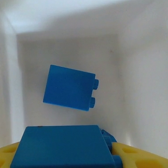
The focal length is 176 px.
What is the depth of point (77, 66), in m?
0.177
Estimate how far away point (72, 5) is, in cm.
11.3
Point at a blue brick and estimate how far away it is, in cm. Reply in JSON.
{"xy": [63, 157], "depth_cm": 6.8}
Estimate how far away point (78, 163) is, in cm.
6.5
